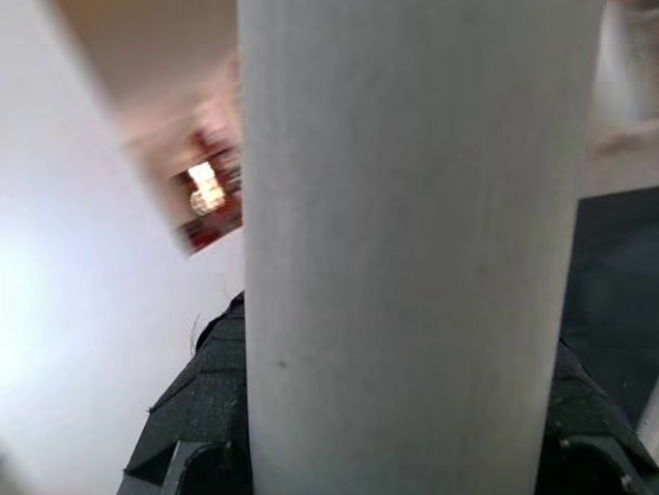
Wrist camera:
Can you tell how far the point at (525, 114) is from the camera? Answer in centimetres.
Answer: About 5.0 cm
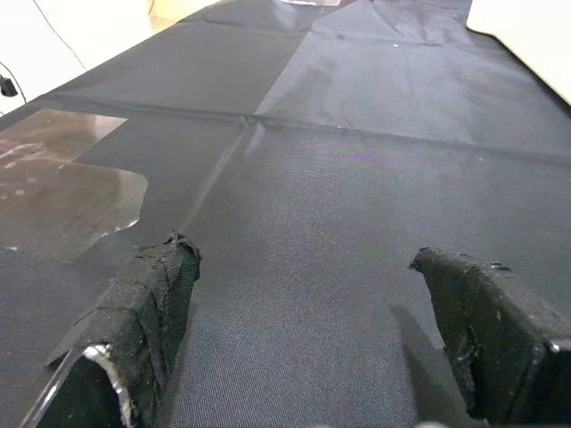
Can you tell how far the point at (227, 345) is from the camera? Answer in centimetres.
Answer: About 11.7 cm
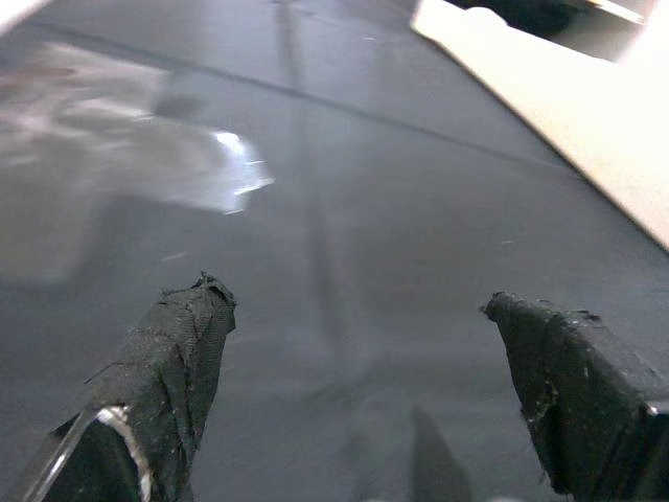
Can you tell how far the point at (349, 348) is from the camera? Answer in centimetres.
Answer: About 15.2 cm
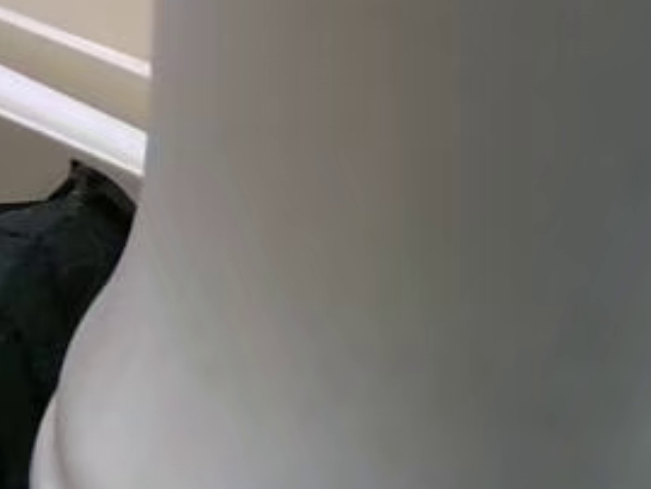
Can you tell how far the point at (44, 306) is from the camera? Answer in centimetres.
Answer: About 7.5 cm
